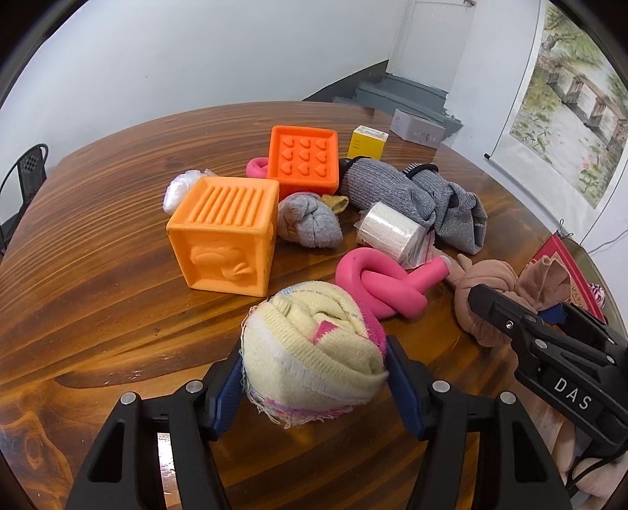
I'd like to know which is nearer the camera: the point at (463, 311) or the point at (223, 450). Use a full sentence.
When the point at (463, 311) and the point at (223, 450) are compared by distance to the camera, the closer is the point at (223, 450).
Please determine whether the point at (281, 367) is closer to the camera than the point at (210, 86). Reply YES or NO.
YES.
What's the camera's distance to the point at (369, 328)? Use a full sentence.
In this image, the depth of the point at (369, 328) is roughly 10.2 cm.
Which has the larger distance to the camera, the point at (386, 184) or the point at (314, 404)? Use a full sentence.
Measured from the camera, the farther of the point at (386, 184) and the point at (314, 404) is the point at (386, 184).
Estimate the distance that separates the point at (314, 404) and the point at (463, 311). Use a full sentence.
From the point at (314, 404) to the point at (463, 311) it is 12.3 cm.
